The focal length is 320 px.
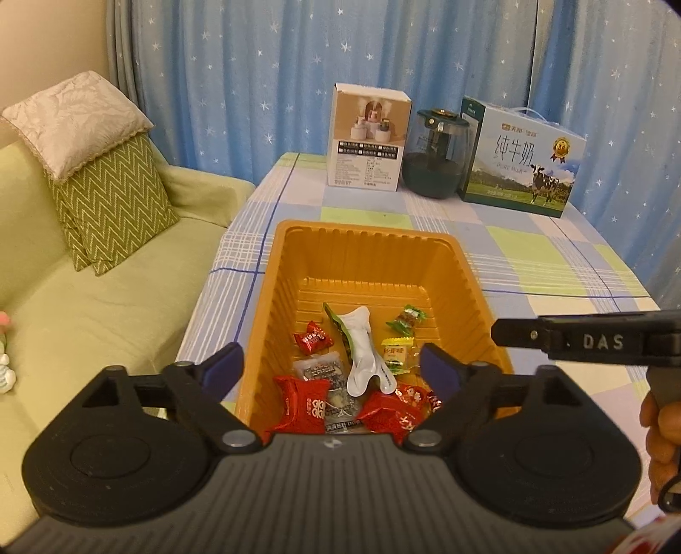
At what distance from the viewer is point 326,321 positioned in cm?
33.3

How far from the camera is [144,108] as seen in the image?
1.008 meters

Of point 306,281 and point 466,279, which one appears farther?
point 306,281

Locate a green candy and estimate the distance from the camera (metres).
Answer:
(407, 318), 0.325 metres

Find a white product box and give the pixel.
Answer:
[368,137]

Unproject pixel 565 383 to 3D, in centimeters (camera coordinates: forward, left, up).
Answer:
(7.0, -6.8, -3.3)

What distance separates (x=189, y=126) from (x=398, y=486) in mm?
1300

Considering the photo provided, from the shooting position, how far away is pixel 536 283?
409 mm

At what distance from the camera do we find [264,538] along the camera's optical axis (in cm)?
3.5

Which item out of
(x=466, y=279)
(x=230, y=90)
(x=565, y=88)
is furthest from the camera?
(x=230, y=90)

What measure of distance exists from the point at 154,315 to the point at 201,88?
0.787m

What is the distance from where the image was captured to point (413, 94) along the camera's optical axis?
2.455ft

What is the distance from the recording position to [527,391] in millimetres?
75

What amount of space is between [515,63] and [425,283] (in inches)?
24.02

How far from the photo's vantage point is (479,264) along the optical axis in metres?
0.431

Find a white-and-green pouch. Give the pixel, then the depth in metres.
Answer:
(362, 350), 0.275 metres

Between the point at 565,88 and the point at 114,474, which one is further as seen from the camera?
the point at 565,88

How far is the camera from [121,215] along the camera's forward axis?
83.3 centimetres

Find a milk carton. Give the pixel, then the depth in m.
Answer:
(524, 166), 0.534 m

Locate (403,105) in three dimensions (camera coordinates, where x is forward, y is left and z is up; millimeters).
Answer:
(488, -123, 284)

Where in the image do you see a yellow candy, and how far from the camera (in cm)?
(396,352), 28.8 cm

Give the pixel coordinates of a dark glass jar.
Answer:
[439, 158]

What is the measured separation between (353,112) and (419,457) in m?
0.539
